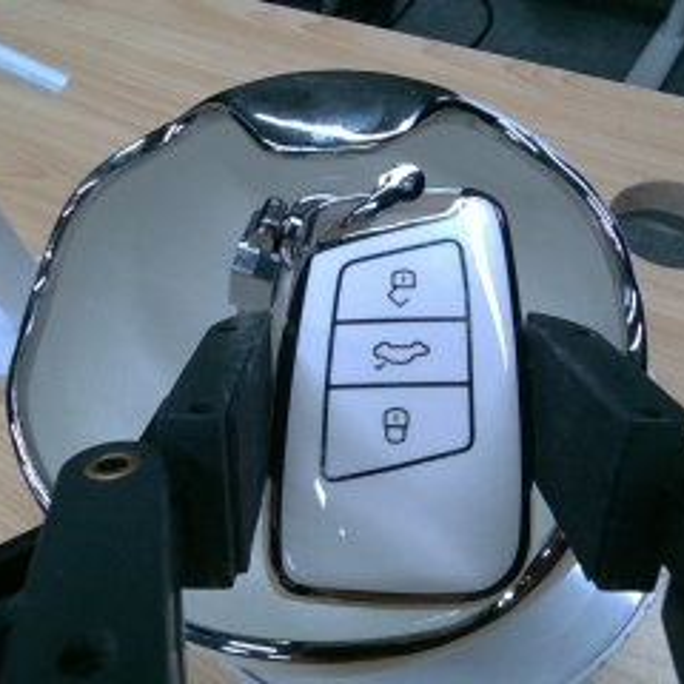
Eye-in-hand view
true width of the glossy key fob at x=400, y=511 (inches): 1.4
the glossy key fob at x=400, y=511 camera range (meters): 0.089
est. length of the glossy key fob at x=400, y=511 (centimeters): 6.1
